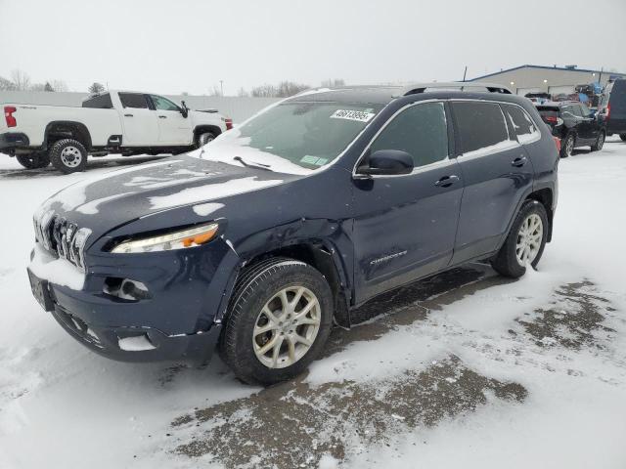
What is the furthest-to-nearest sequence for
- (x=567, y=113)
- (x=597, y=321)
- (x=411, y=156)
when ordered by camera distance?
(x=567, y=113), (x=597, y=321), (x=411, y=156)

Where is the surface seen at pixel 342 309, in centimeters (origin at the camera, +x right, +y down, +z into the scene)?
(19, 47, 291)

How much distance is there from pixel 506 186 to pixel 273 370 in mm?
2417

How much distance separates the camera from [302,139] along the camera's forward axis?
3.18 metres

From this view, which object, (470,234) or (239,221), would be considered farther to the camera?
(470,234)

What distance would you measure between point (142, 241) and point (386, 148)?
1.63 m

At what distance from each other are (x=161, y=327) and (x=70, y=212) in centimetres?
84

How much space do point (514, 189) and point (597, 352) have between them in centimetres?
141

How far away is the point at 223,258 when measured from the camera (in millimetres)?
2271

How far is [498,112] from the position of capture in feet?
12.7

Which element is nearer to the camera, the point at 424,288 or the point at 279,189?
the point at 279,189

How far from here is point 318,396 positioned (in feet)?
8.36

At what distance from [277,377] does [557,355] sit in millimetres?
1820

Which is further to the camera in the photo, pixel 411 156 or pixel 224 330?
pixel 411 156

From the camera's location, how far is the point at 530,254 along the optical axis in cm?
432

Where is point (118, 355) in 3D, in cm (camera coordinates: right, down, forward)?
(-95, 59, 225)

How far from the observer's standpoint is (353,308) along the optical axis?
2965 mm

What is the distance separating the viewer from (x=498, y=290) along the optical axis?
13.2ft

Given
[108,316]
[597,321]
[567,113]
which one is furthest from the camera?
[567,113]

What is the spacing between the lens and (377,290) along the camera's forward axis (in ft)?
9.98

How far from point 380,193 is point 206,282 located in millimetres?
1223

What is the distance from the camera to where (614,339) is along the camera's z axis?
3.20 m

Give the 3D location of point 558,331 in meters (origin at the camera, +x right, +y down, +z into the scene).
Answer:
(1.76, 0.69, 3.30)
